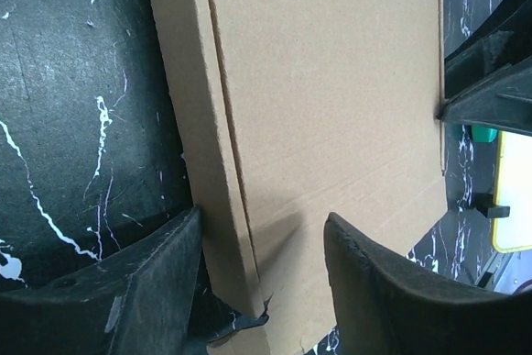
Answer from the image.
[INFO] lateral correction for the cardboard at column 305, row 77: right
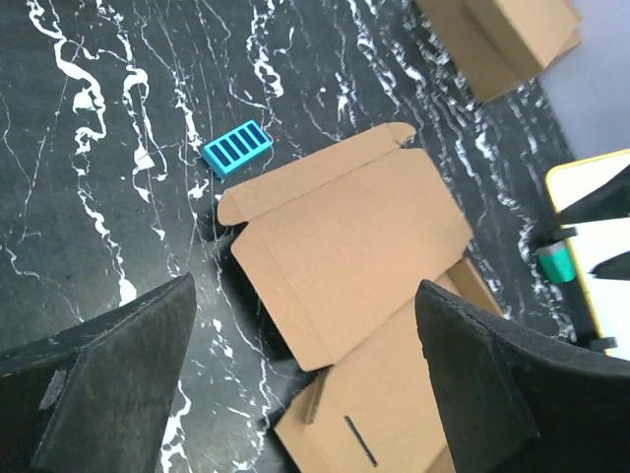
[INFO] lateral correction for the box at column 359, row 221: right
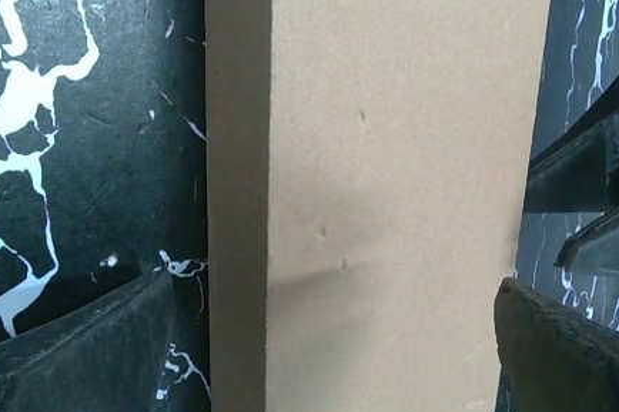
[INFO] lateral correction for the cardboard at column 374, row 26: right
